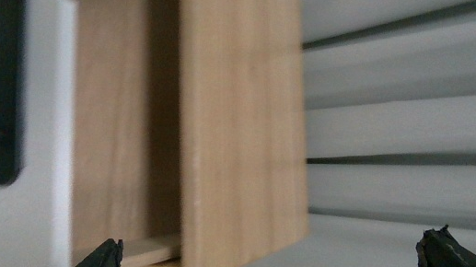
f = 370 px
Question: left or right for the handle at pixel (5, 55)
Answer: left

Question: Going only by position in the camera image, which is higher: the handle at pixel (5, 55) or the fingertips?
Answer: the handle at pixel (5, 55)

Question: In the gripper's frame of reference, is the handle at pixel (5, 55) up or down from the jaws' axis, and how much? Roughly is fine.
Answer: 0.03 m up

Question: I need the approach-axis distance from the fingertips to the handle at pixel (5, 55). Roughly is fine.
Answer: 0.10 m

